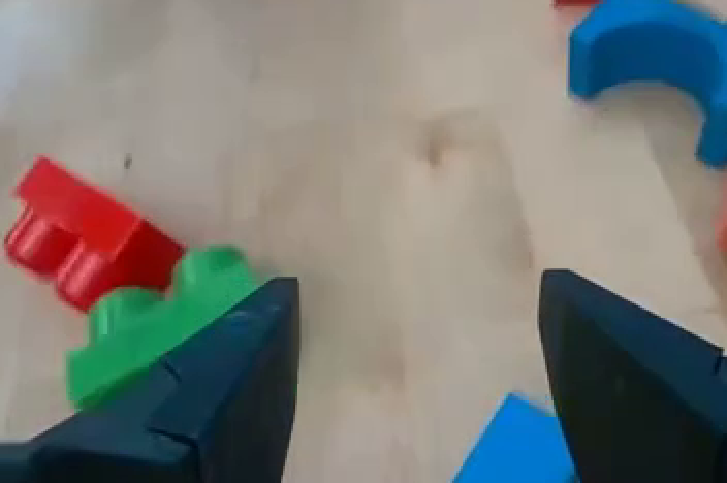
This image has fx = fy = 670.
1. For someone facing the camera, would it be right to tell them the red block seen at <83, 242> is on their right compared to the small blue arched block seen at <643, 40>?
yes
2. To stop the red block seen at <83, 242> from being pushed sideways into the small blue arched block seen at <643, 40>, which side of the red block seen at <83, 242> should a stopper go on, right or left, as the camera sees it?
right
